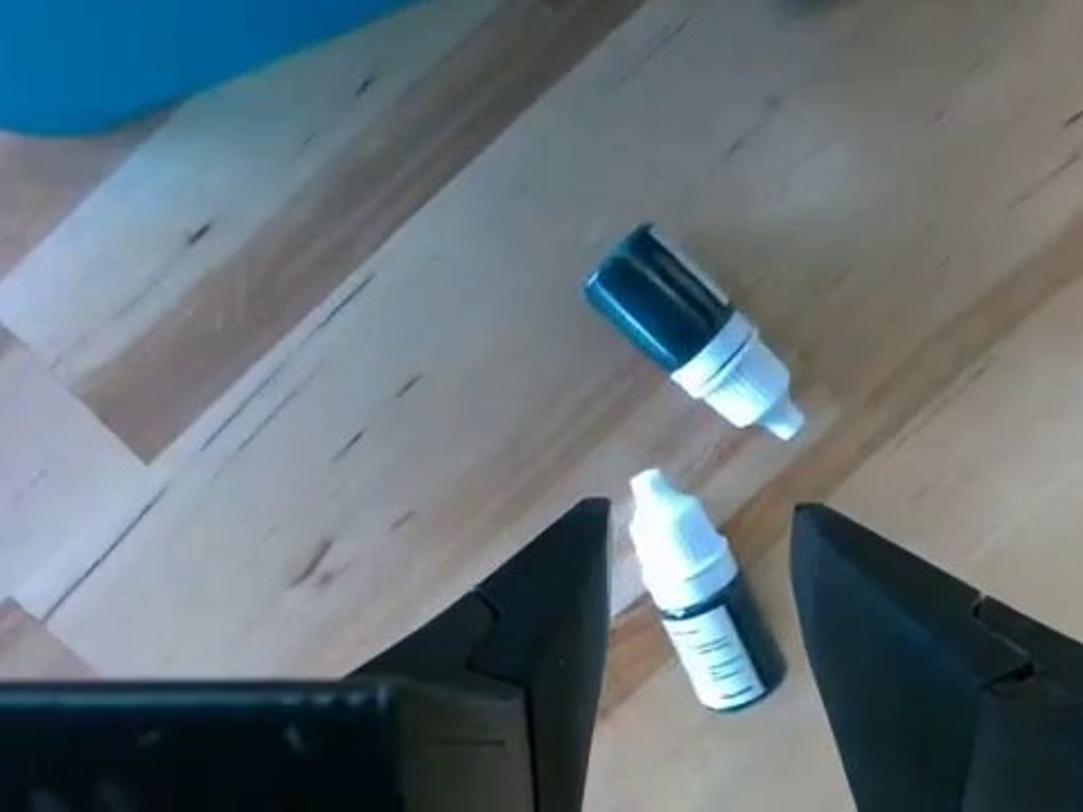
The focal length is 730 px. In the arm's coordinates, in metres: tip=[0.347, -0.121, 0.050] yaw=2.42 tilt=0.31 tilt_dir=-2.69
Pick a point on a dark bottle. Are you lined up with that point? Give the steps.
Dark bottle: at (684, 339)
Spot straight below the gripper: (680, 500)
Error right in the picture ~ -0.001 m
Error up in the picture ~ 0.031 m
Picture right, in the arm's axes = (cos(yaw), sin(yaw)) = (cos(2.42), sin(2.42)) = (-0.751, 0.661)
Picture up, in the arm's axes = (-sin(yaw), cos(yaw)) = (-0.661, -0.751)
Move = error right * picture right + error up * picture up = -0.001 * (-0.751, 0.661) + 0.031 * (-0.661, -0.751) = (-0.020, -0.024) m
Goal = tip + move = (0.347, -0.121) + (-0.020, -0.024) = (0.327, -0.145) m
Length of the move = sqrt((-0.020)**2 + (-0.024)**2) = 0.031 m
Lined up (within 0.02 m)? 0.031 >= 0.02, so no
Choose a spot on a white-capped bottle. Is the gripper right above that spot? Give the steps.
White-capped bottle: at (691, 607)
Spot straight below the gripper: (680, 500)
Error right in the picture ~ 0.002 m
Error up in the picture ~ -0.021 m
Picture right, in the arm's axes = (cos(yaw), sin(yaw)) = (cos(2.42), sin(2.42)) = (-0.751, 0.661)
Picture up, in the arm's axes = (-sin(yaw), cos(yaw)) = (-0.661, -0.751)
Move = error right * picture right + error up * picture up = 0.002 * (-0.751, 0.661) + (-0.021) * (-0.661, -0.751) = (0.012, 0.017) m
Goal = tip + move = (0.347, -0.121) + (0.012, 0.017) = (0.359, -0.104) m
Length of the move = sqrt(0.012**2 + 0.017**2) = 0.021 m
Lined up (within 0.02 m)? 0.021 >= 0.02, so no
